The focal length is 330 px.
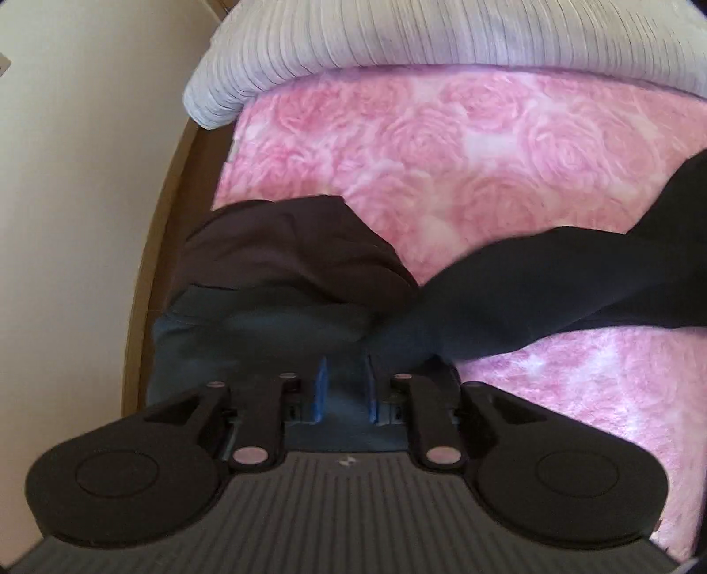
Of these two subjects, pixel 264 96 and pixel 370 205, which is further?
pixel 264 96

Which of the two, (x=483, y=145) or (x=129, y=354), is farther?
(x=129, y=354)

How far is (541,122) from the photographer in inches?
12.47

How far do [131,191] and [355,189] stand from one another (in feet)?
3.61

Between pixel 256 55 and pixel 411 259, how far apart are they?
0.38 meters

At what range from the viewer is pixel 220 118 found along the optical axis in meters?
0.51

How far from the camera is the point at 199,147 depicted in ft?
4.31

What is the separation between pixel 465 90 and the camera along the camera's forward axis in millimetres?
362

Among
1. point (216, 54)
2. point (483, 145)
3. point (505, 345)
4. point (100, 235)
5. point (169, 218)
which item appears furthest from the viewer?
point (169, 218)

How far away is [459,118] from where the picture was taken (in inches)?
13.80

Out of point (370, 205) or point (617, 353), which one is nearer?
point (617, 353)

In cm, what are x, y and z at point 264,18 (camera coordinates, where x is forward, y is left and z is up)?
(37.5, 12.9, 40.9)

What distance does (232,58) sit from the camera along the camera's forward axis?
15.87 inches

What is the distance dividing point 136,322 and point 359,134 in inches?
45.17

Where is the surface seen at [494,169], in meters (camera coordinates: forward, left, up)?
(0.317, -0.158, 0.122)

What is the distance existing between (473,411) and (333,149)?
1.199 feet

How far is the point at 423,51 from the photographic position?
0.38 metres

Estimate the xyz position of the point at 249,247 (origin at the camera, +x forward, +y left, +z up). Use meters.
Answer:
(0.316, 0.097, 0.034)

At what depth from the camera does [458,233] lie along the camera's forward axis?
1.008ft

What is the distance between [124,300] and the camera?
102.7cm

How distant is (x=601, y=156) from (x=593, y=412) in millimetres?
285

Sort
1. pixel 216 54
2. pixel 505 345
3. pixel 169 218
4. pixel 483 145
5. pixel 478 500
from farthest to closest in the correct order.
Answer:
pixel 169 218 → pixel 216 54 → pixel 483 145 → pixel 505 345 → pixel 478 500

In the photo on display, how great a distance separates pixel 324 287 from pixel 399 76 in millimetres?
332
